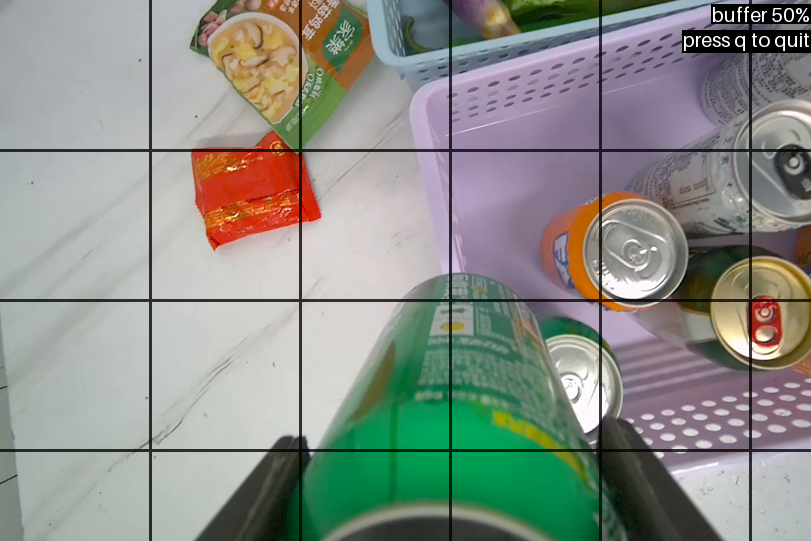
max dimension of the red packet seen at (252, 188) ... 9.4 centimeters.
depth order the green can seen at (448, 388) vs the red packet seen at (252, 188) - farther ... The red packet.
